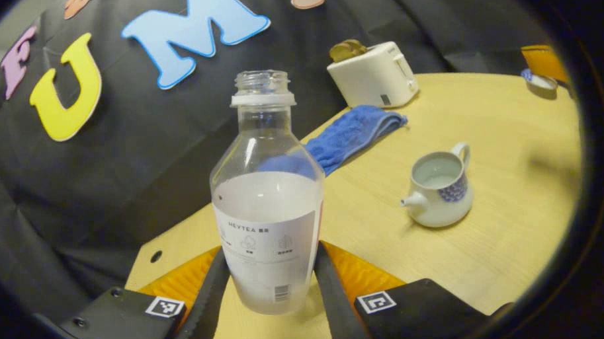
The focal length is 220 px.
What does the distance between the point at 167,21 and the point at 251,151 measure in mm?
625

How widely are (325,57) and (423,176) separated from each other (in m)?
0.531

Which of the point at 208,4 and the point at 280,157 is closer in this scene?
the point at 280,157

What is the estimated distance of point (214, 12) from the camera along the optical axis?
39.6 cm

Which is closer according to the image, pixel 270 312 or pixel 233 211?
pixel 233 211

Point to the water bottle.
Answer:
(266,205)

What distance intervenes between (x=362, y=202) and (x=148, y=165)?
1.856 ft

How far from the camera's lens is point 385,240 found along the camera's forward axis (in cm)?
23.0

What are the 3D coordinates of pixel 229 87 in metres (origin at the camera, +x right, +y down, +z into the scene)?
(-0.189, -0.250, 0.502)

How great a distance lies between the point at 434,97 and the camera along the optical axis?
1.403 ft

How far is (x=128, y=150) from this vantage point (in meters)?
0.454

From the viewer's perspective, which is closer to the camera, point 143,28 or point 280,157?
point 280,157

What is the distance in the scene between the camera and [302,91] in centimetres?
57.9

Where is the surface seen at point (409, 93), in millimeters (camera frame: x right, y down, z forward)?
(269, -199, 436)

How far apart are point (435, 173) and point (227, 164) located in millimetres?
216

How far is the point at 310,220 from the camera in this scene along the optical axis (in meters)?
0.101

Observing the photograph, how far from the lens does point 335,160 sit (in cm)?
42.3

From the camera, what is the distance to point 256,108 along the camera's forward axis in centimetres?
9.1
